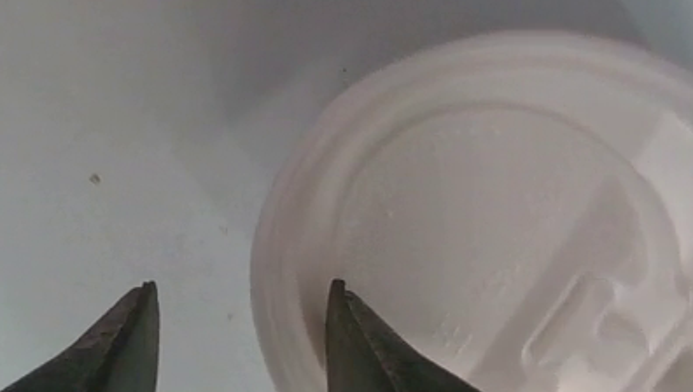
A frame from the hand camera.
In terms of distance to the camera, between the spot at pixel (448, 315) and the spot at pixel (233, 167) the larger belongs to the spot at pixel (233, 167).
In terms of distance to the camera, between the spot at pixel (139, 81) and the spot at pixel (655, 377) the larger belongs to the spot at pixel (139, 81).
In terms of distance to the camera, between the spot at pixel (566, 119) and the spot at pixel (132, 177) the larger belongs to the spot at pixel (132, 177).
